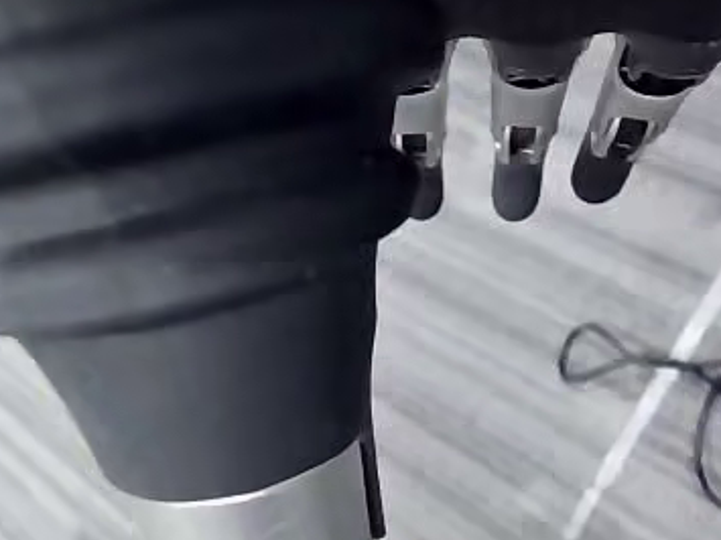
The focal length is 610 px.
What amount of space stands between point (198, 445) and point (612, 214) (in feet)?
1.934

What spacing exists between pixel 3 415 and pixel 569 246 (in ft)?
2.968

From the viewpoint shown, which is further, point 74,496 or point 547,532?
point 74,496

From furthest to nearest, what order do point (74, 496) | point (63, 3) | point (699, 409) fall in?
point (74, 496)
point (699, 409)
point (63, 3)

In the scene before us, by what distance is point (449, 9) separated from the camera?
0.069 metres

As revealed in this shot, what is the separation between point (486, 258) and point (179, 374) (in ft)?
1.980

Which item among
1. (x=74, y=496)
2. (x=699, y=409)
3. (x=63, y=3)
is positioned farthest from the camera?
(x=74, y=496)

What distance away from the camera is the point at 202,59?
52 millimetres

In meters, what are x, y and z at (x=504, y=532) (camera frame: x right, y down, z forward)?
(0.144, 0.263, 0.578)

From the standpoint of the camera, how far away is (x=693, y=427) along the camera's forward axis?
51.4cm

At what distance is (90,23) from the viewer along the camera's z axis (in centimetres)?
5.0

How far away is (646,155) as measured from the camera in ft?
1.905

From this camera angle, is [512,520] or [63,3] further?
[512,520]

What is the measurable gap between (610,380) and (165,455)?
56.4cm

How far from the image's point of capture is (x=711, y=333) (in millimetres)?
522

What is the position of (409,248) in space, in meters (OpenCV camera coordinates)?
(0.055, -0.023, 0.694)

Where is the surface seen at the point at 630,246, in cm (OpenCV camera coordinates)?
(25.7, -2.3, 57.2)

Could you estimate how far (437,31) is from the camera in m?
0.066

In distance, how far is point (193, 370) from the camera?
6.1cm

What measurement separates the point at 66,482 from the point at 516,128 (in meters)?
0.942

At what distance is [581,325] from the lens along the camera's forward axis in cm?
58.1
